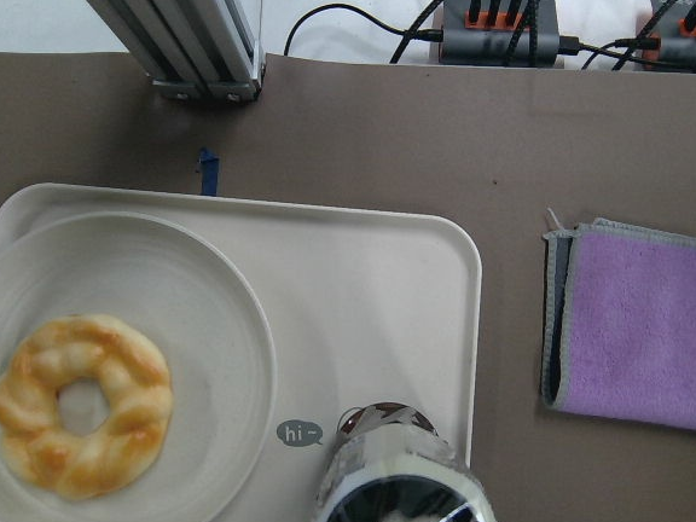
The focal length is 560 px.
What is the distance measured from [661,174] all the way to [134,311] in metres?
0.351

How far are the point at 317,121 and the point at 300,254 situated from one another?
0.294 ft

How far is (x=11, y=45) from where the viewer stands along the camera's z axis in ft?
1.627

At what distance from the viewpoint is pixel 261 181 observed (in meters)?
0.367

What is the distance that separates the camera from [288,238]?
1.185ft

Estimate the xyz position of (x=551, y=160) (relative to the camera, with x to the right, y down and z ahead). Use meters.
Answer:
(0.134, -0.066, 0.365)

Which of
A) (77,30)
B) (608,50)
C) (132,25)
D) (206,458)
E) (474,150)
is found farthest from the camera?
(77,30)

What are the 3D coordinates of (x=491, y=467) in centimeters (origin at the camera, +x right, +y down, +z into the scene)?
(8.9, 12.8, 34.4)

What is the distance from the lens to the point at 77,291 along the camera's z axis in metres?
0.355

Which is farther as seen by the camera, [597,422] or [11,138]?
[11,138]

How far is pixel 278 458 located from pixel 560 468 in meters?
0.175

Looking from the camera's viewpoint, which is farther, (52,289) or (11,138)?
(11,138)

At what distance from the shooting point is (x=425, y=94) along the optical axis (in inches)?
14.66

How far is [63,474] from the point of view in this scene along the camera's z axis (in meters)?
0.319

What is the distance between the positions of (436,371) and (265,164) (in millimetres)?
173

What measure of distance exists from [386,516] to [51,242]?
0.876ft

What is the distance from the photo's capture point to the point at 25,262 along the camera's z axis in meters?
0.342

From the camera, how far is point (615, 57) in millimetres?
452

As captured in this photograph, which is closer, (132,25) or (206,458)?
(132,25)

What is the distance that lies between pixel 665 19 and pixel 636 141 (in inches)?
6.13

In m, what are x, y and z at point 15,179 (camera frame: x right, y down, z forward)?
(-0.219, -0.054, 0.373)

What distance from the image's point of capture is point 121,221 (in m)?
0.340

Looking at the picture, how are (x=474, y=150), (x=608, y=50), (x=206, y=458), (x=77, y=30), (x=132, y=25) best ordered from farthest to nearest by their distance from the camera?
(x=77, y=30), (x=608, y=50), (x=474, y=150), (x=206, y=458), (x=132, y=25)
